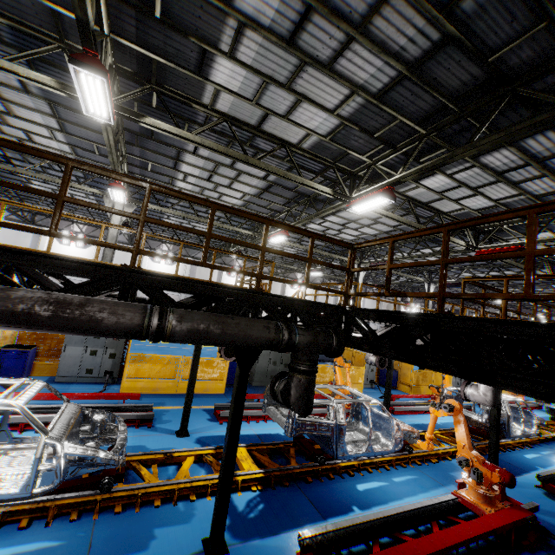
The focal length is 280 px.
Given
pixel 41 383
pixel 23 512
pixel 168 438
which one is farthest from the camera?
pixel 168 438

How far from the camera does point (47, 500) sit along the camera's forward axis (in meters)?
4.62

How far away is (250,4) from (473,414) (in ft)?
45.4

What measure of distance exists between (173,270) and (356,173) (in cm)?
2342

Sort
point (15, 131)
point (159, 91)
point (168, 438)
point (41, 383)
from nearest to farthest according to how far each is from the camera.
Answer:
point (41, 383) → point (159, 91) → point (168, 438) → point (15, 131)

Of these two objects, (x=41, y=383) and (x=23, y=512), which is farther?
(x=41, y=383)

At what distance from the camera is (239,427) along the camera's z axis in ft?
15.3

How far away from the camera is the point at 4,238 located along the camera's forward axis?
2289cm

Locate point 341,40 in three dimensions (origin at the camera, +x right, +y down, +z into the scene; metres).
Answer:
(1.22, -4.56, 5.33)

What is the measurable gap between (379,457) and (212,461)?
184 inches

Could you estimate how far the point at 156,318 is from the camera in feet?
12.1

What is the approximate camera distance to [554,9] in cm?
435

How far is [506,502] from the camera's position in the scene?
6.29 meters

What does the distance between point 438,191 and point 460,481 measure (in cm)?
908

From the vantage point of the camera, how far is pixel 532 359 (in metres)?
5.07

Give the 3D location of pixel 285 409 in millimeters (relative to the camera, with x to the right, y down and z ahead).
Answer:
(242, 3887, 8156)

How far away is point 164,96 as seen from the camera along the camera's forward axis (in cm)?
757

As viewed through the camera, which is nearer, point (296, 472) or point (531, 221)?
point (531, 221)

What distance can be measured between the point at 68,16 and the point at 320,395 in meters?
13.5

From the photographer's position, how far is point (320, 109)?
23.3 ft

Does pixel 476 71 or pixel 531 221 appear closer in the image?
pixel 531 221

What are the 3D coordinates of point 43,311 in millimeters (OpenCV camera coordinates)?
(-2666, 391, 3166)

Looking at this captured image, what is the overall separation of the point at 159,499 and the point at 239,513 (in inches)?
60.9
